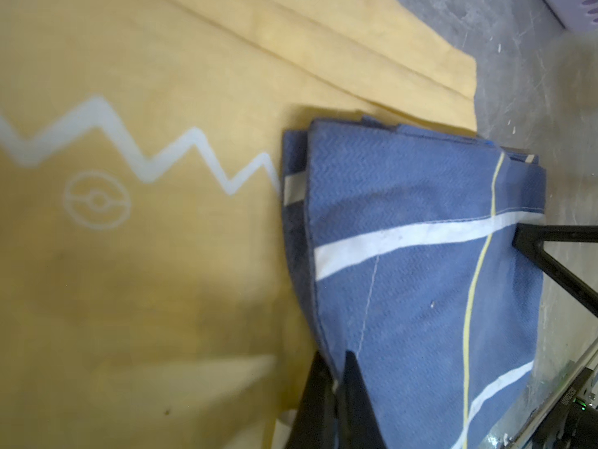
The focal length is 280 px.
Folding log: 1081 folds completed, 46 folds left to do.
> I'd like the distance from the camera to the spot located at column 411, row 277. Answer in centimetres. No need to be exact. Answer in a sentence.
I'd estimate 11 centimeters.
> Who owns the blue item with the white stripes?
I can't tell from the photo who owns it.
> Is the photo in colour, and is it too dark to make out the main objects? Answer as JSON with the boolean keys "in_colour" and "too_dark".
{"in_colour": true, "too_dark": false}
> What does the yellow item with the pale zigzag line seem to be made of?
Woven fabric
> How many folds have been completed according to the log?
1081 folds
